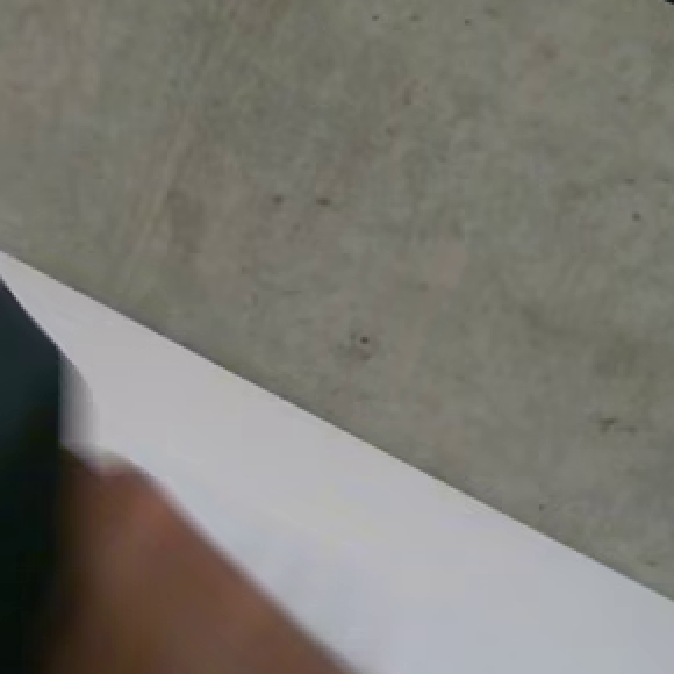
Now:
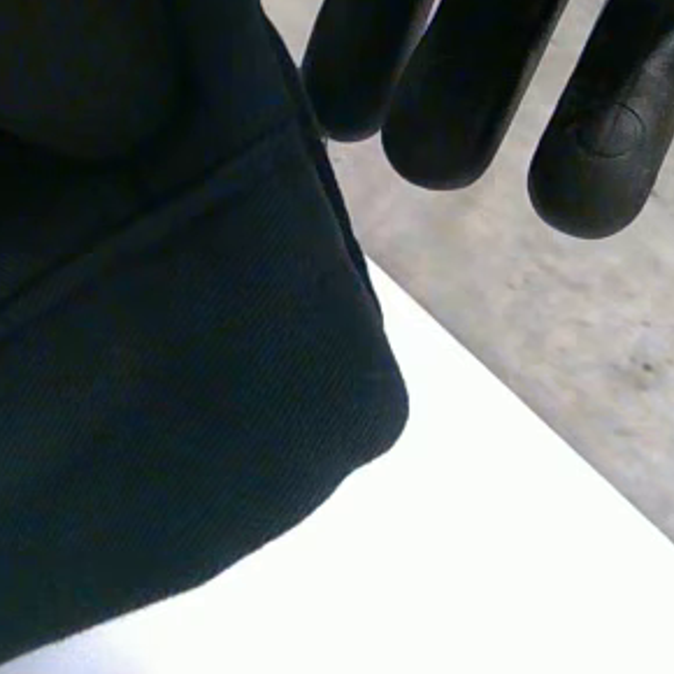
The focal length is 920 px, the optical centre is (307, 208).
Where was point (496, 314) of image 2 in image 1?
[240, 334]
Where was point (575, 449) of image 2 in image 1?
[332, 422]
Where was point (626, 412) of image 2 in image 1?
[360, 381]
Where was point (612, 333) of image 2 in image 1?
[330, 322]
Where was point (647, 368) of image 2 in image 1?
[364, 341]
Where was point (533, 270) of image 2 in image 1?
[257, 290]
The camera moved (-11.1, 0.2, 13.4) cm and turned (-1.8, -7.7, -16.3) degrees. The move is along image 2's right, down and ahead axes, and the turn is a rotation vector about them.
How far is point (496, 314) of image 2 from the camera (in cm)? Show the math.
Same point in image 1: (240, 334)
Lens distortion: small
Corrected for the turn = (240, 334) rotated by (1.8, 7.7, 16.3) degrees = (334, 298)
Parallax in x = 334 - 496 = -162 px
Pixels from centre = 334 - 307 = 27 px
Depth = (focal length * move right - pixels from centre * move ahead) / parallax = (920 * (-11.1) - 27 * 13.4) / (-162) = (-10212 - 361.8) / (-162) = -10573.8 / (-162) = 65.3 cm
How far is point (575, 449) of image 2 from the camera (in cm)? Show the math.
Same point in image 1: (332, 422)
Lens distortion: small
Corrected for the turn = (332, 422) rotated by (1.8, 7.7, 16.3) degrees = (397, 410)
Parallax in x = 397 - 575 = -178 px
Pixels from centre = 397 - 307 = 90 px
Depth = (focal length * move right - pixels from centre * move ahead) / parallax = (920 * (-11.1) - 90 * 13.4) / (-178) = (-10212 - 1206) / (-178) = -11418 / (-178) = 64.1 cm
